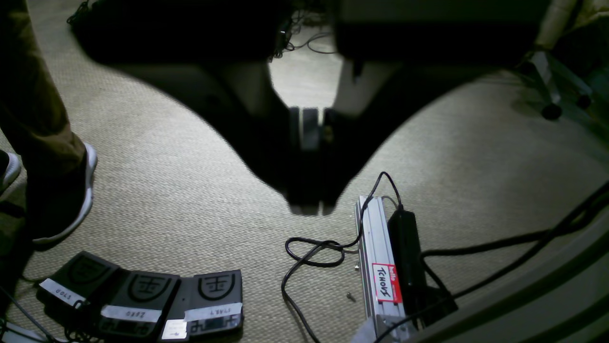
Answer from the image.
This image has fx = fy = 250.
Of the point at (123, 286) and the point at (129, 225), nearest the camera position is the point at (123, 286).
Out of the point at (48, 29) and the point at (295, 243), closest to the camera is the point at (295, 243).
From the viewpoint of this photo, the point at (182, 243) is 57.9 cm away.
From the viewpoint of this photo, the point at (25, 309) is 44.7 cm away.
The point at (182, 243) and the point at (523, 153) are 120.0 cm apart.
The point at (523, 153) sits 98.4 cm from the camera.
